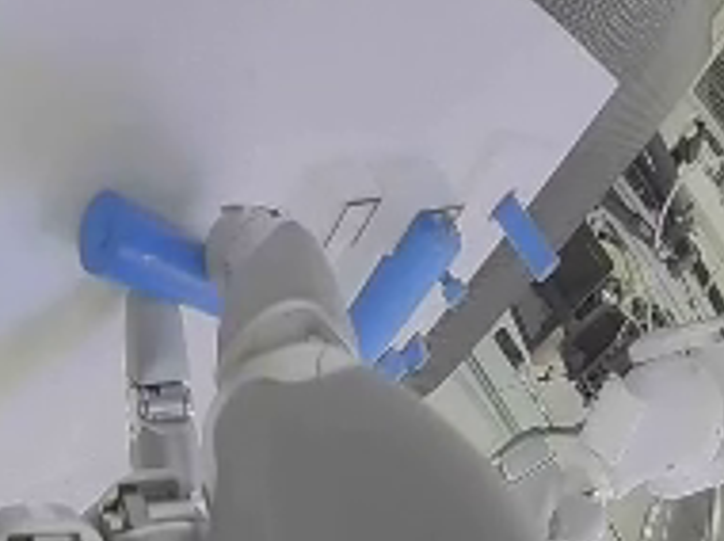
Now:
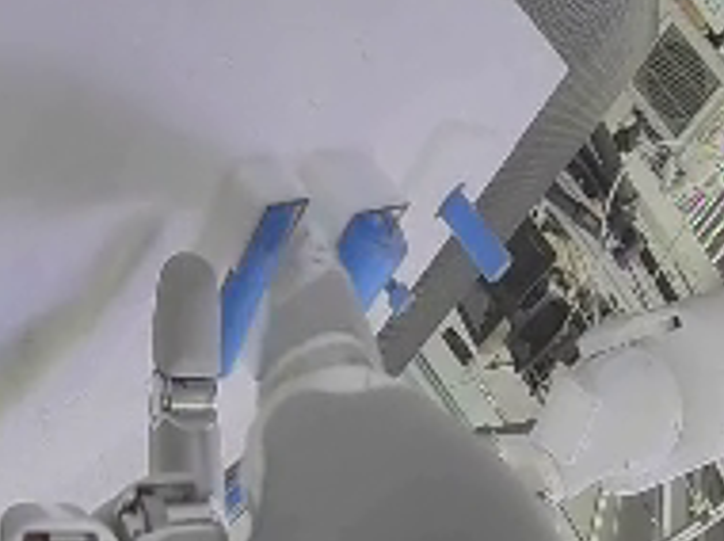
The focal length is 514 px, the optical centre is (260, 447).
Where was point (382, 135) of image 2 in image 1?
[441, 143]
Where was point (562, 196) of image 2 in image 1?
[618, 204]
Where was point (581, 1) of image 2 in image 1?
[626, 21]
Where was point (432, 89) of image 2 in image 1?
[485, 104]
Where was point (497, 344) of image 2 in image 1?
[551, 352]
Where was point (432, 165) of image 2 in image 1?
[487, 170]
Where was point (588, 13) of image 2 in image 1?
[635, 31]
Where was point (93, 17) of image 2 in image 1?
[226, 49]
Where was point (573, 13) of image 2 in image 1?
[619, 32]
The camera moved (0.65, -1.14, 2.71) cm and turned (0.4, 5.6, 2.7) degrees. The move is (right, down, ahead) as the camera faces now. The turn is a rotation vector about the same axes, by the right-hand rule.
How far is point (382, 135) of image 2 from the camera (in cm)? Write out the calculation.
Match in image 1: (441, 143)
Lens distortion: too large to triangulate
Estimated depth: about 16.1 cm
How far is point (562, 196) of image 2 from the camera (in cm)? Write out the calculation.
Match in image 1: (618, 204)
Lens distortion: too large to triangulate
Estimated depth: about 71.2 cm
